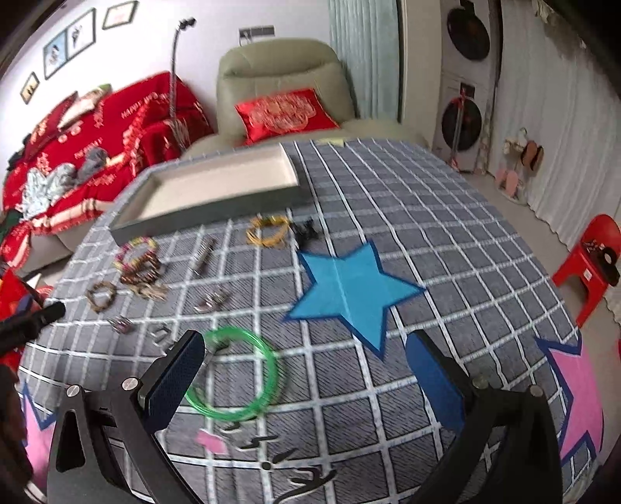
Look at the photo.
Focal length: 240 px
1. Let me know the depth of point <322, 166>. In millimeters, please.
roughly 418 mm
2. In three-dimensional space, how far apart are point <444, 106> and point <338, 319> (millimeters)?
roughly 1898 mm
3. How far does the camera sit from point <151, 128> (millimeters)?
roughly 768 mm
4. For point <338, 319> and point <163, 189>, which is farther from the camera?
point <163, 189>
